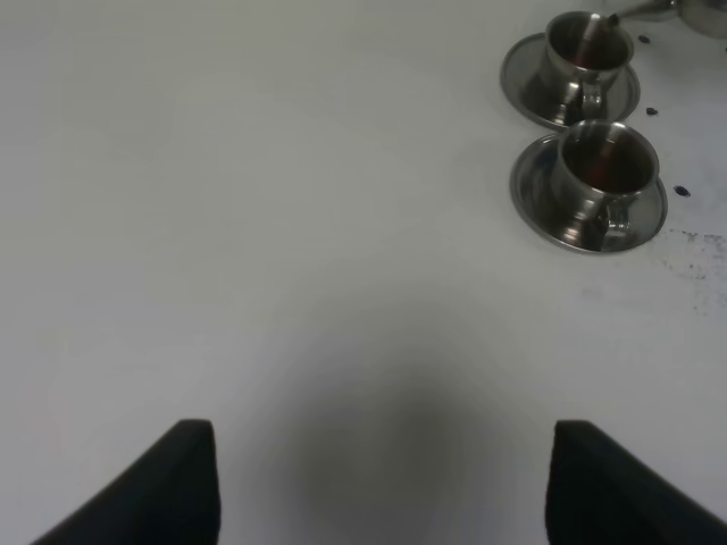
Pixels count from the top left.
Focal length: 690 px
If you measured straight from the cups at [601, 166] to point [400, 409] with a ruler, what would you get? Straight line: 212 millimeters.
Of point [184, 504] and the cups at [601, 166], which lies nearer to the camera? It looks like point [184, 504] is nearer.
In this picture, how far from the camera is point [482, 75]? Somewhere near 562 millimeters.
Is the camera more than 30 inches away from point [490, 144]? Nope.
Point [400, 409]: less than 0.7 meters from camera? Yep.
